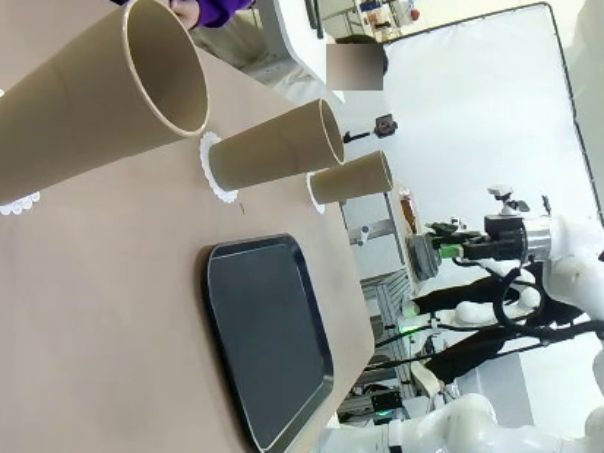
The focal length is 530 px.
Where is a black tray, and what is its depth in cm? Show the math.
Location: (262, 310)
Edges: (243, 241), (297, 432)
Apparent span = sqrt((297 - 243)**2 + (432 - 241)**2) = 198 px
Actual span ~ 26.1 cm
Depth = focal length * actual span / apparent span = 530 * 26.1 / 198 = 69.9 cm
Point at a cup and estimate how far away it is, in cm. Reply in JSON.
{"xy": [120, 94], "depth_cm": 22.6}
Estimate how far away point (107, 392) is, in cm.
37.3
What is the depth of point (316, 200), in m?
1.089
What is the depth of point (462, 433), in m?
1.019
